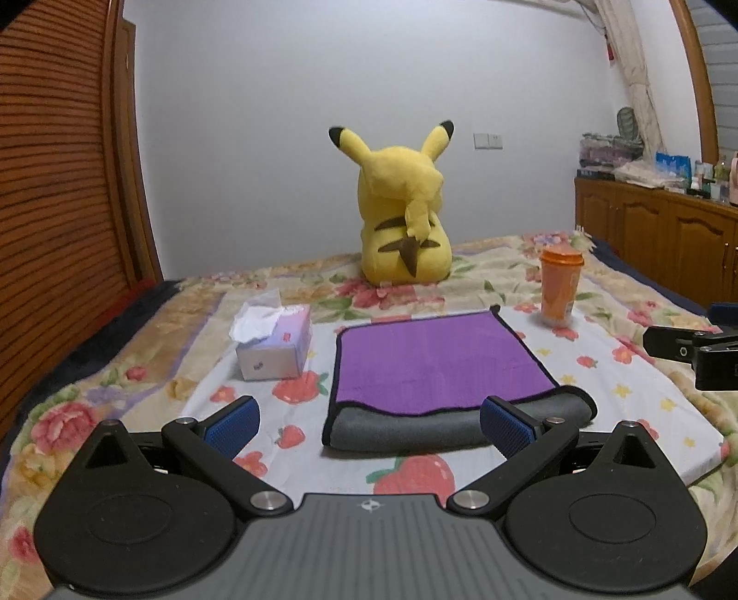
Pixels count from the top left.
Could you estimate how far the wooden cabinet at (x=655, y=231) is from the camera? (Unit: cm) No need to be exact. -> roughly 113 centimeters
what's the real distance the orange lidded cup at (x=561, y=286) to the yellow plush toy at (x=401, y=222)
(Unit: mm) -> roughly 421 millimeters
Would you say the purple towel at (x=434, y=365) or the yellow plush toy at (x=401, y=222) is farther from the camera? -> the yellow plush toy
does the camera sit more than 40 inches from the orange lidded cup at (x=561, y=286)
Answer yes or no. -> no
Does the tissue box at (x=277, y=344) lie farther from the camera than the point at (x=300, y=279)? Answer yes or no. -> no
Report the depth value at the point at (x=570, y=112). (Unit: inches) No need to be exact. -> roughly 60 inches
